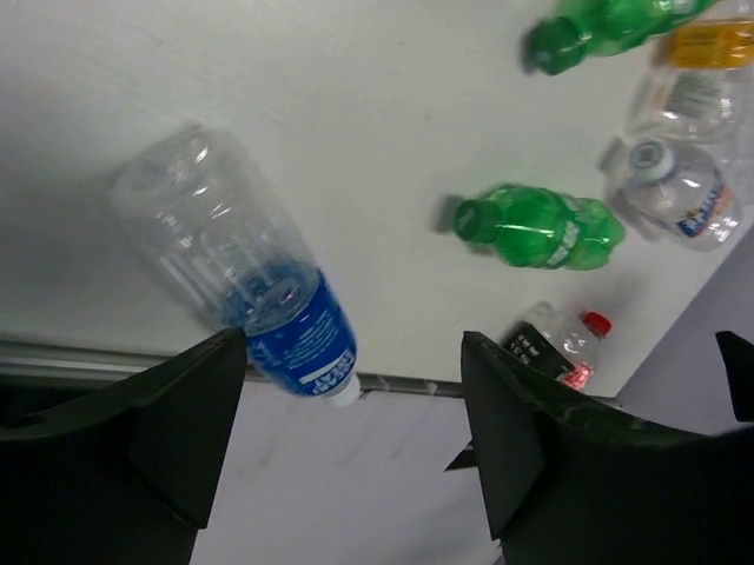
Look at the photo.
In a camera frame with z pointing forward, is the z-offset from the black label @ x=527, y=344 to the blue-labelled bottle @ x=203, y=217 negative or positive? Negative.
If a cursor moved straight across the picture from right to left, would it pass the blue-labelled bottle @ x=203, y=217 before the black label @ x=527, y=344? No.
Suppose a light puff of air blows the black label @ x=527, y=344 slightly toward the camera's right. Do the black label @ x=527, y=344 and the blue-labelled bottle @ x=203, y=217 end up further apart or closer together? Further apart.
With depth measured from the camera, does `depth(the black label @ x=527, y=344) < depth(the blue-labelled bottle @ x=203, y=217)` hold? No.
